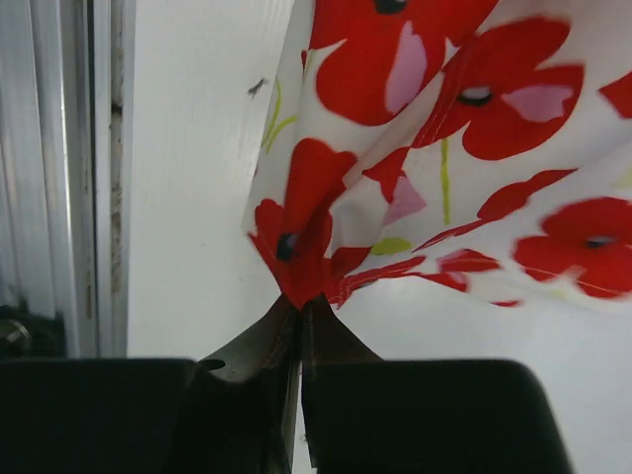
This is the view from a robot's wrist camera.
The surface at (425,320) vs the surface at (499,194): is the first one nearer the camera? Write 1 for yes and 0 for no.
0
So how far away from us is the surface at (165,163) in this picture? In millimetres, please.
239 millimetres
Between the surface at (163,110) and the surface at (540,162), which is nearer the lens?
The surface at (540,162)
